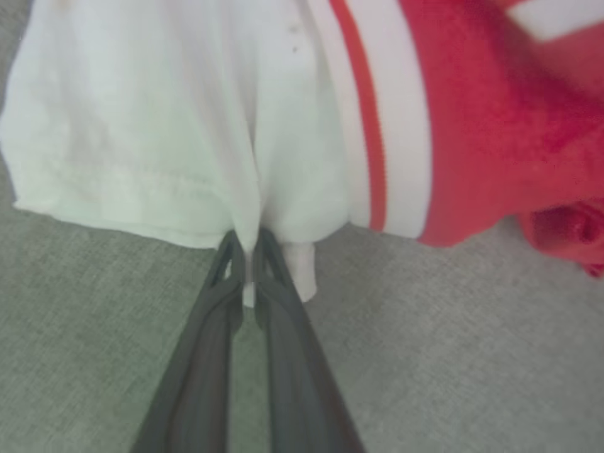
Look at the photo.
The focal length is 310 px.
Would point (83, 353) be farther from the viewpoint than point (402, 398)? (Y/N)
N.
Say whether point (541, 431) sits closer to the lens than point (70, 349) does. (Y/N)
N.
What distance is point (63, 317) from the camera at? Answer in a sentence.
I'd say 3.1 inches.
how far point (70, 349) from point (21, 377)
Tell me briefly.
~0.7 inches
how far is point (63, 317) from point (58, 435) in real life
Answer in a sentence.
It comes to 1.6 inches.
What's the z-distance of point (58, 435) from the camera? Answer in a sentence.
That's 3.3 inches.
If I'm looking through this camera, how far away is point (21, 377)? Answer in a sentence.
Its depth is about 3.1 inches.
